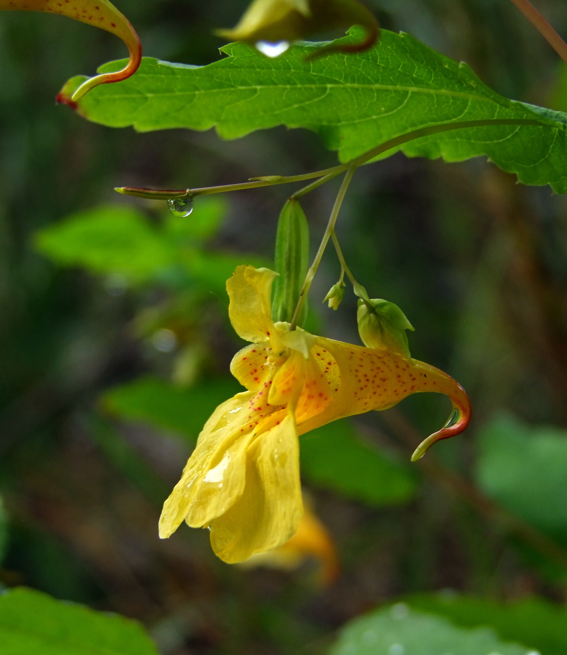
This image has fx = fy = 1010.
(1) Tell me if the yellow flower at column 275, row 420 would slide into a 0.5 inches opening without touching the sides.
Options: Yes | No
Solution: No
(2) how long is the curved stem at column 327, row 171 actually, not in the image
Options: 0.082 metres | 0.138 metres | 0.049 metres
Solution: 0.049 metres
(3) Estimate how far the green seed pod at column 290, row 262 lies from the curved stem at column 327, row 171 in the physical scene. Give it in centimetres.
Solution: 1.1 centimetres.
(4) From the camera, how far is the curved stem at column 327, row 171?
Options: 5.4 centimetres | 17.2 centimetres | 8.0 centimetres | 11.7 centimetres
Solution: 11.7 centimetres
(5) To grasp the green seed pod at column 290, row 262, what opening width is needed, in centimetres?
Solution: 0.4 centimetres.
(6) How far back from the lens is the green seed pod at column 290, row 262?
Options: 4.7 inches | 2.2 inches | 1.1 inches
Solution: 4.7 inches
